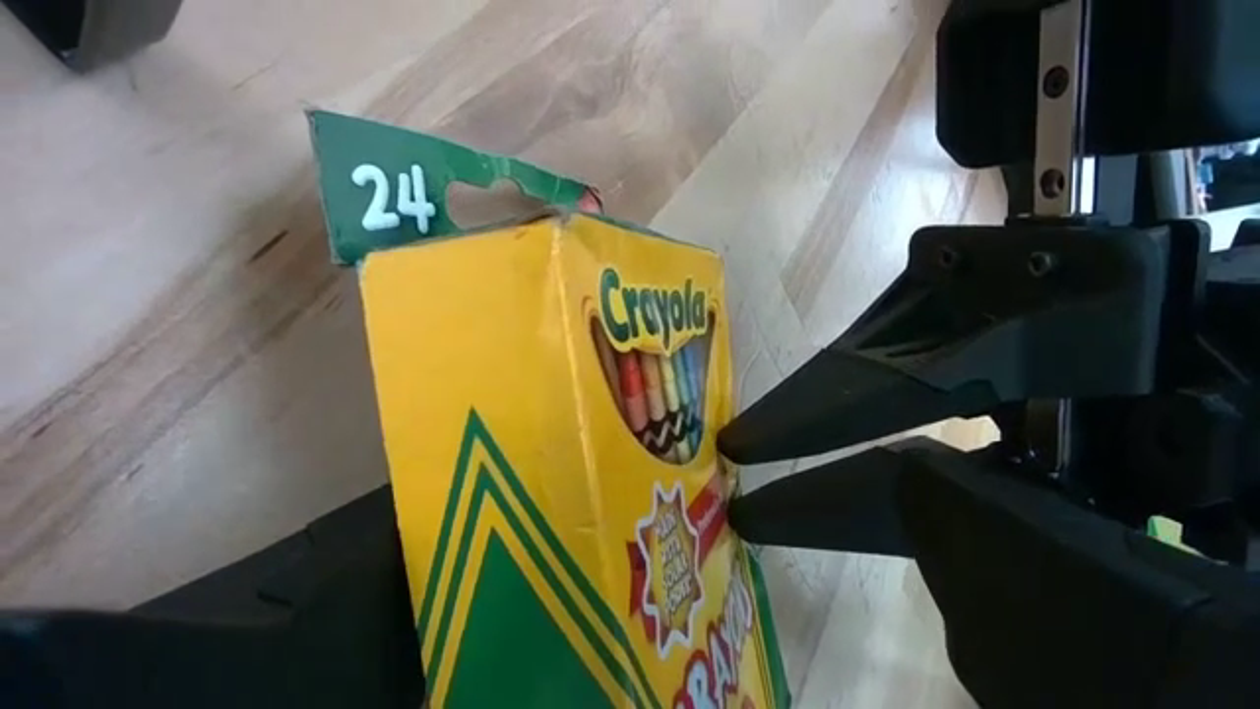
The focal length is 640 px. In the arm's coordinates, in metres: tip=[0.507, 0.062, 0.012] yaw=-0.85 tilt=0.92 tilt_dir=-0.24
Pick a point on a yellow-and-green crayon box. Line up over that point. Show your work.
Yellow-and-green crayon box: pixel (548, 337)
Spot straight below the gripper: (694, 471)
Gap right in the picture ≈ -0.046 m
Gap up in the picture ≈ 0.015 m
Picture right, in the arm's axes = (cos(yaw), sin(yaw)) = (cos(-0.85), sin(-0.85)) = (0.660, -0.751)
Picture up, in the arm's axes = (-sin(yaw), cos(yaw)) = (0.751, 0.660)
Move = gap right × picture right + gap up × picture up = -0.046 × (0.660, -0.751) + 0.015 × (0.751, 0.660) = (-0.019, 0.044) m
Goal = tip + move = (0.507, 0.062) + (-0.019, 0.044) = (0.488, 0.106) m
Length of the move = √((-0.019)² + 0.044²) = 0.048 m
Lined up already (within 0.02 m)? 0.048 ≥ 0.02, so no
